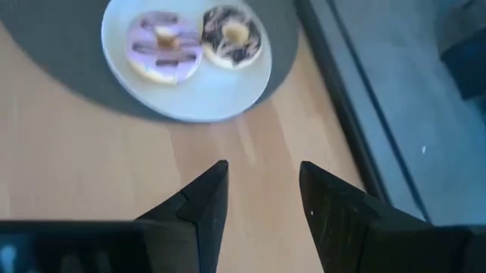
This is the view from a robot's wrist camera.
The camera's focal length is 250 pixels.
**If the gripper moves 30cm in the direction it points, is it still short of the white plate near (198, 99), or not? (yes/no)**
no

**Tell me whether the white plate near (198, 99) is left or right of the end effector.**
left

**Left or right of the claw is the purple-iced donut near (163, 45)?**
left

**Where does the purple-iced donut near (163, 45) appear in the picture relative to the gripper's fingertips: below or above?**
above

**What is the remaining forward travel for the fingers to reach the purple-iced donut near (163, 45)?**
18.4cm

